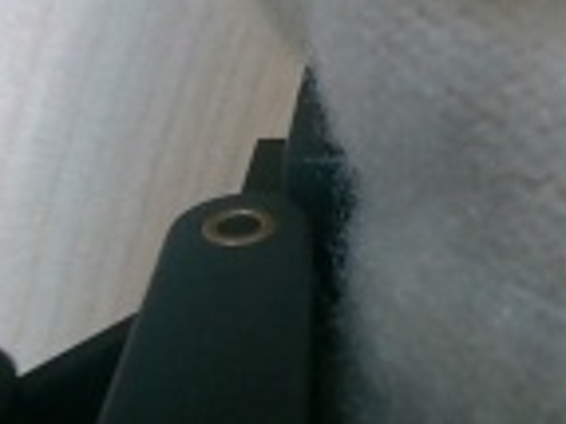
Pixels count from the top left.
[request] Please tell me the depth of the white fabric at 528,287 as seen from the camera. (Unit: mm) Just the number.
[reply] 65
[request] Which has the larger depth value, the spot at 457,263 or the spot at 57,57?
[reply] spot at 57,57
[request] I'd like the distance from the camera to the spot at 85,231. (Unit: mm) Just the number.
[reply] 183
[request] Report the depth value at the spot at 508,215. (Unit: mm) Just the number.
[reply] 65
